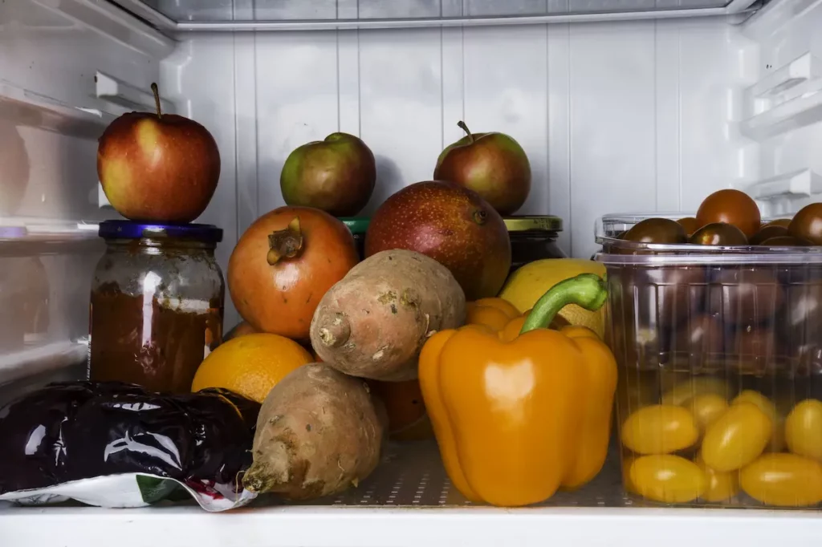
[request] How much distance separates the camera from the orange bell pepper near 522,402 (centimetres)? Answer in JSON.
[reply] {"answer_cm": 51.6}
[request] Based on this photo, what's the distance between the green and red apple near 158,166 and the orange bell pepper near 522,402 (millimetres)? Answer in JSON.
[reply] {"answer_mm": 262}
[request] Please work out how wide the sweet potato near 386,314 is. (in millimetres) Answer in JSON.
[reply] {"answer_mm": 61}
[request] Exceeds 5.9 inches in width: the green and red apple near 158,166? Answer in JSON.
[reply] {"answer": false}
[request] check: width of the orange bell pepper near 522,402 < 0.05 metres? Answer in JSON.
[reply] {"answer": false}
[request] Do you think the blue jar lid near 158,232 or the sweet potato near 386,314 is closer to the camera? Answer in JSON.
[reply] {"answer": "sweet potato"}
